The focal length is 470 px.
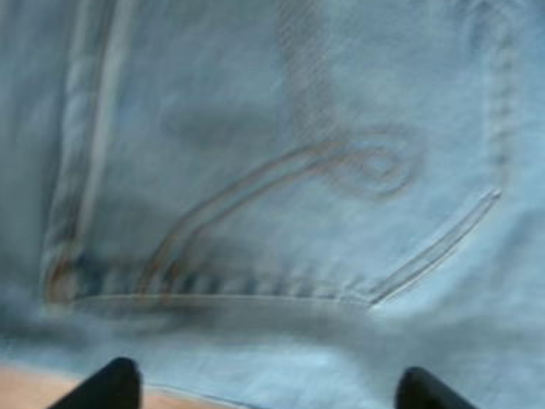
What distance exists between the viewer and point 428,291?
0.677 ft

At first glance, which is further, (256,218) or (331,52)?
(256,218)

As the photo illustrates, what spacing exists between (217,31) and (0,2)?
71mm

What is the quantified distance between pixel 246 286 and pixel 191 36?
0.10m

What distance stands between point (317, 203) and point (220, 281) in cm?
5.3

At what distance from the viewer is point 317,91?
172 mm

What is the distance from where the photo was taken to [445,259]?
20.1 centimetres

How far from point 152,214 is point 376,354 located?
0.12 metres

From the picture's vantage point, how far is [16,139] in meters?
0.17

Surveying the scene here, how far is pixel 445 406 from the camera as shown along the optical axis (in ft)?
0.24

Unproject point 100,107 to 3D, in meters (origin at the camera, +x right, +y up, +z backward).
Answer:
(-0.062, 0.035, -0.170)

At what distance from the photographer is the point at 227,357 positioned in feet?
0.70

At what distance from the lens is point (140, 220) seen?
18.6cm

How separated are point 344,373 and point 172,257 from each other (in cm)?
9.9

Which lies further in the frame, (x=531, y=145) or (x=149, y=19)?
(x=531, y=145)

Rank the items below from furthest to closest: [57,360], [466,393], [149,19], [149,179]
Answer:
[466,393], [57,360], [149,179], [149,19]

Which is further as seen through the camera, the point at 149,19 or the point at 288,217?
the point at 288,217

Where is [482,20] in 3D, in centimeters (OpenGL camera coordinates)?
(7.4, 6.5, -16.7)

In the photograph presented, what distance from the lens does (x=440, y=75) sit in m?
0.17

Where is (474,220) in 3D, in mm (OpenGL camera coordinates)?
(84, -7, -195)

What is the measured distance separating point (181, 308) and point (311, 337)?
0.06 meters

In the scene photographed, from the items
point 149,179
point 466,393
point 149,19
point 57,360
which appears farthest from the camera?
point 466,393

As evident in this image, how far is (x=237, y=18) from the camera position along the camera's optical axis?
16.2 cm
